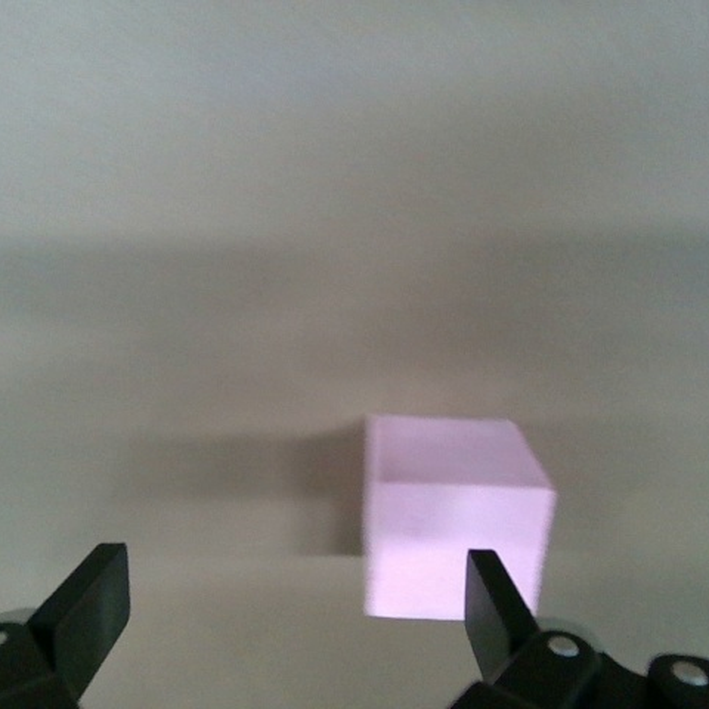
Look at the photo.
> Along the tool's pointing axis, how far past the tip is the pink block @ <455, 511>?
3.8 centimetres
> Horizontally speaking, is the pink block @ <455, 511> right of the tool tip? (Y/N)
Y
